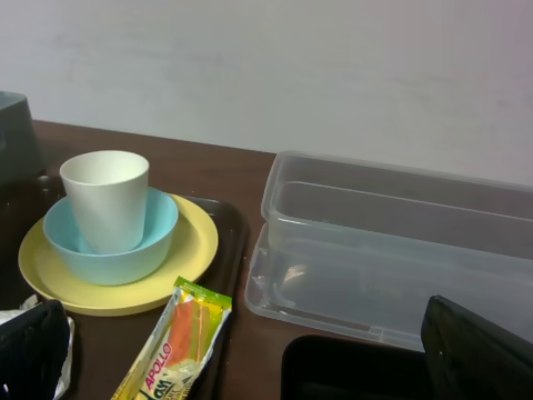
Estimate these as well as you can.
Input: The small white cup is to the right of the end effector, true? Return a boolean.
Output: False
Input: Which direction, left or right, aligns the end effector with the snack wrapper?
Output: Left.
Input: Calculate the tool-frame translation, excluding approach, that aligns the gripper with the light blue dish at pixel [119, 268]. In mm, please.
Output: Left 99 mm; down 104 mm.
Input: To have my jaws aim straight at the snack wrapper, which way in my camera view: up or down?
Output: Down.
